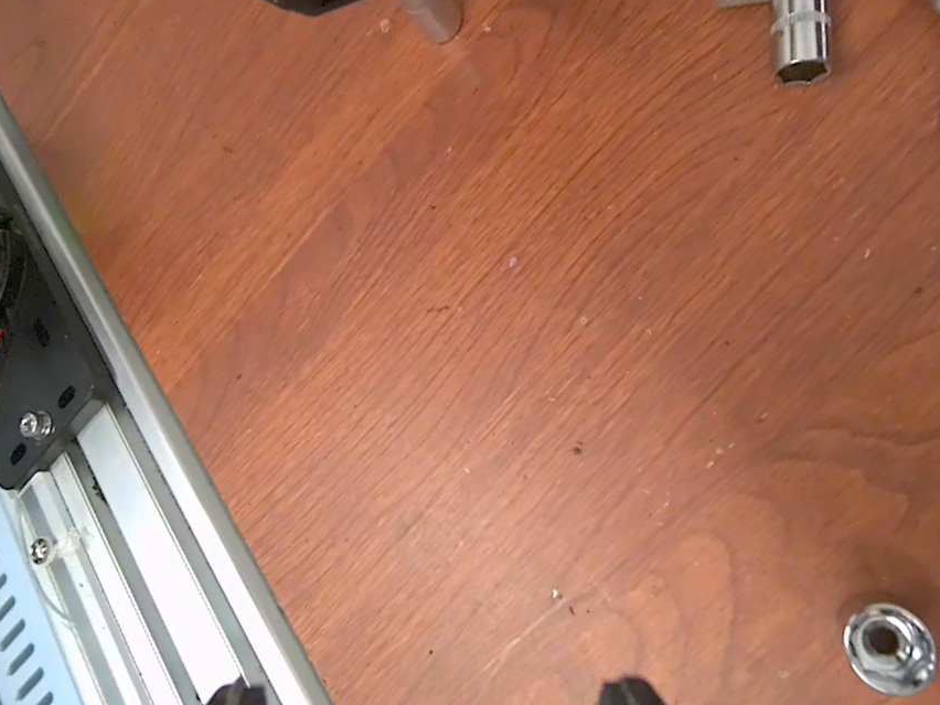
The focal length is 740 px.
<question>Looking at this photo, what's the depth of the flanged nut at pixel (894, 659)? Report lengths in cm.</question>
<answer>18.0 centimeters</answer>
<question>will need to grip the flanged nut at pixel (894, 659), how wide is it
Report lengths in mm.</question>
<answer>20 millimeters</answer>
